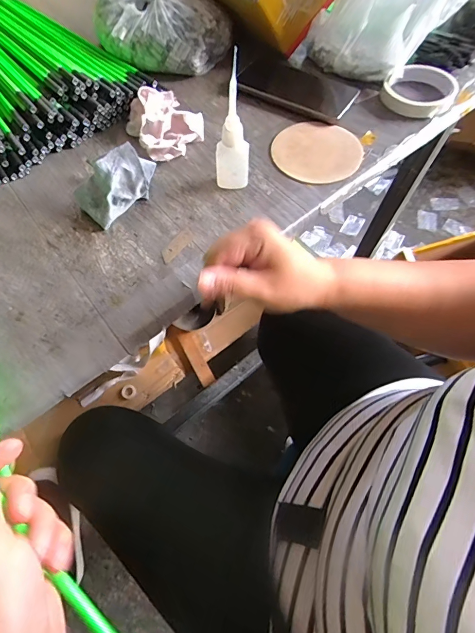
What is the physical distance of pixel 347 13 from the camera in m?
0.470

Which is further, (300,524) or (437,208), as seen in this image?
(437,208)

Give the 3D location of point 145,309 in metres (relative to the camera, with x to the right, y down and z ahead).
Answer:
(-0.092, -0.009, 0.349)

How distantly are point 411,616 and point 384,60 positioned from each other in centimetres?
54.2

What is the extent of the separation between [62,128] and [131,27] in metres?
0.194

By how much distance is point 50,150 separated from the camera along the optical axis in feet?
1.378

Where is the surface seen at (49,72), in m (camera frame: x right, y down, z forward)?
(-0.241, -0.313, 0.420)

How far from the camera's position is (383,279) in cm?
32.0

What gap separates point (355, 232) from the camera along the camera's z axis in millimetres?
1263

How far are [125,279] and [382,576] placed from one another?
0.991 feet

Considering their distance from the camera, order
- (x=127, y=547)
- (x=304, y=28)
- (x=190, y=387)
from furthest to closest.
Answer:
(x=190, y=387), (x=304, y=28), (x=127, y=547)

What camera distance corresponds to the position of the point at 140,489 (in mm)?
480

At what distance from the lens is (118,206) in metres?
0.385

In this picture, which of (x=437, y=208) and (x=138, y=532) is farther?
(x=437, y=208)

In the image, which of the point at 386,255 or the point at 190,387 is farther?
the point at 386,255

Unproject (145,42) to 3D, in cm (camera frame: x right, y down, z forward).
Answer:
(-13.0, -38.2, 46.6)

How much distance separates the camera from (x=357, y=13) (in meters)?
0.493

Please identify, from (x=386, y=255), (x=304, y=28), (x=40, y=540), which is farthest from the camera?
(x=386, y=255)

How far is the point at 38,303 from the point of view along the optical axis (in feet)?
1.146

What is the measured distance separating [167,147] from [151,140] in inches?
0.93

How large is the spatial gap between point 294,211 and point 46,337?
0.288 metres

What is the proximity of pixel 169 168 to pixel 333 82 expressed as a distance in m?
0.268

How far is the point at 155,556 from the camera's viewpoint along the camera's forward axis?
1.469 ft
